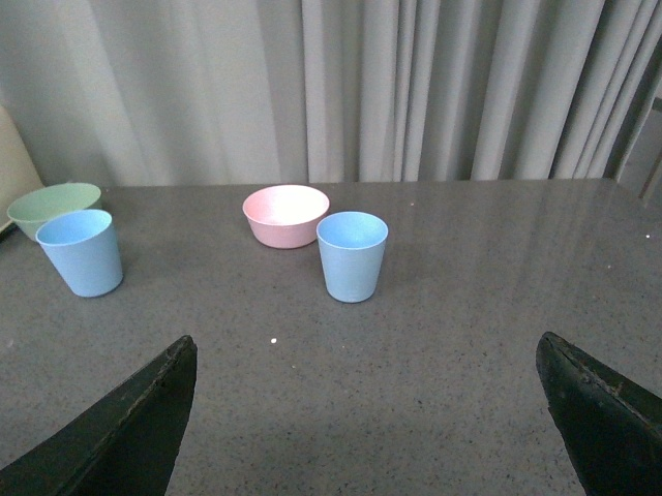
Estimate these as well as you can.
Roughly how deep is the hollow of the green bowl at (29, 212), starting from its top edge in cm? 2
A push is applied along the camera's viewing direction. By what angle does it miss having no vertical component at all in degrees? 32
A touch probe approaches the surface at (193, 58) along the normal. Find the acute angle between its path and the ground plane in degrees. 6
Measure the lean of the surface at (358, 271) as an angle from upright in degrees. 9
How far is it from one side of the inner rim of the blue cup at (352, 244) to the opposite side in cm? 7
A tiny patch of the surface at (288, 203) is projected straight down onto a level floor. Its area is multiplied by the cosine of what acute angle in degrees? 51
